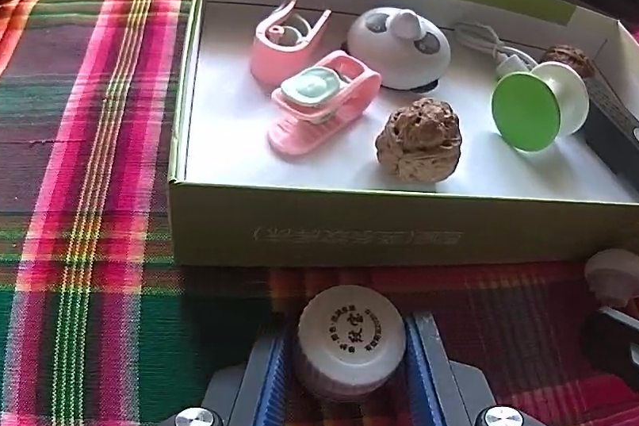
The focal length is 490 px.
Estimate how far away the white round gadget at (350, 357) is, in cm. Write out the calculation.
Actual size ≈ 2.8 cm
Opposite edges: (350, 285), (350, 400)
Apparent size = 400 − 285 = 115 px
Depth = focal length × actual size / apparent size = 490 × 2.8 / 115 = 11.9 cm
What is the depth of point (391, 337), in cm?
11.4
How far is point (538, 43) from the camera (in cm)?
26.1
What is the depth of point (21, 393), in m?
0.10
